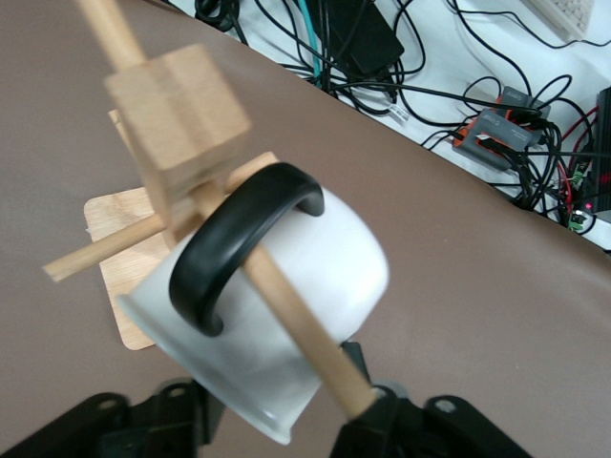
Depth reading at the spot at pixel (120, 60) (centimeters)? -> 10.4
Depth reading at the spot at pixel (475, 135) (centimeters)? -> 53.4
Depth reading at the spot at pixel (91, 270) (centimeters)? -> 37.6
